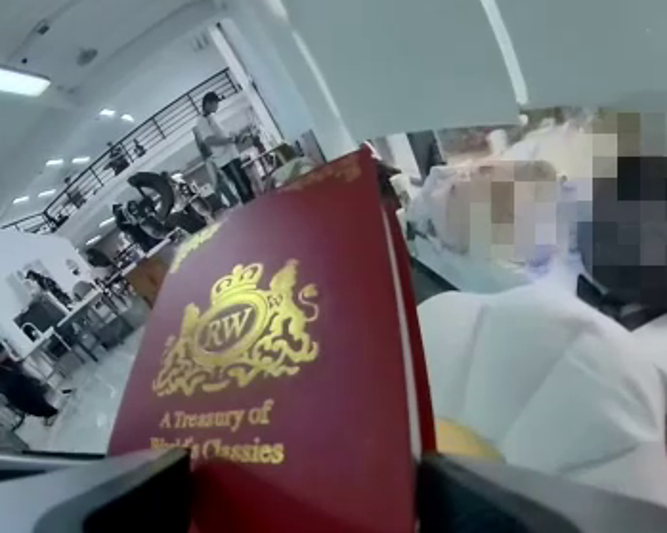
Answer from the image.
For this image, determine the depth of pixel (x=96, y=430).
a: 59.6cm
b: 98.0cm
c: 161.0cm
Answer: c
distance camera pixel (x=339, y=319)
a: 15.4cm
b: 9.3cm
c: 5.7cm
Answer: b
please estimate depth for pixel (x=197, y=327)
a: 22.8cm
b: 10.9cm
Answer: b
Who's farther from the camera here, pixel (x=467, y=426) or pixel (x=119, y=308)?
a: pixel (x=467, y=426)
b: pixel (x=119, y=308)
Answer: b
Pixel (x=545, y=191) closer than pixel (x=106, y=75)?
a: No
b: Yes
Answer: b
